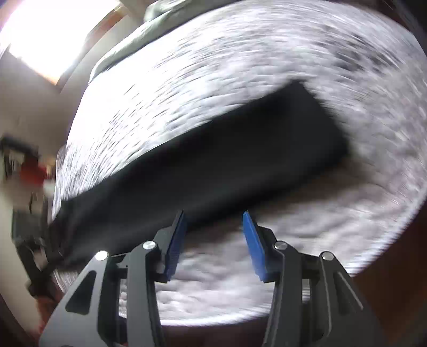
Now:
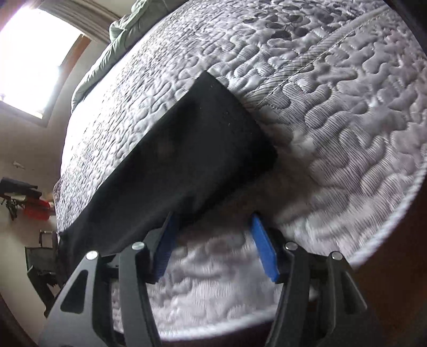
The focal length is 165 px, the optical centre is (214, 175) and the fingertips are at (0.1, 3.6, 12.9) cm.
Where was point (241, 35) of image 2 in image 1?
[312, 55]
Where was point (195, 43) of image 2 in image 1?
[265, 46]
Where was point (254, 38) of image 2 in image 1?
[325, 62]
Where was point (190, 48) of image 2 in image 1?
[260, 49]
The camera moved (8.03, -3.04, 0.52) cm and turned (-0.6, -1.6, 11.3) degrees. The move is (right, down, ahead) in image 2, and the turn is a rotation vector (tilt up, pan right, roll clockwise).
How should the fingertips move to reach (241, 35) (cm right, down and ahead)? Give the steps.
Same point in image 1: (312, 55)
Lens distortion: too large to triangulate
Estimated depth ≈ 14.5 cm
Right of the camera ≈ 3.2 cm
Down from the camera ≈ -17.2 cm
Offset = (right, down, depth) − fingertips = (3.2, -17.2, 14.5) − (0.1, 3.6, 12.9) = (3.1, -20.8, 1.6) cm
Between the fingers? no
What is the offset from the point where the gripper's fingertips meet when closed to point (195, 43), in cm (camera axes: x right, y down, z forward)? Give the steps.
Same point in image 1: (265, 46)
Lens distortion: too large to triangulate
Estimated depth ≈ 18.6 cm
Right of the camera ≈ -2.9 cm
Down from the camera ≈ -19.8 cm
Offset = (right, down, depth) − fingertips = (-2.9, -19.8, 18.6) − (0.1, 3.6, 12.9) = (-3.0, -23.4, 5.7) cm
Between the fingers? no
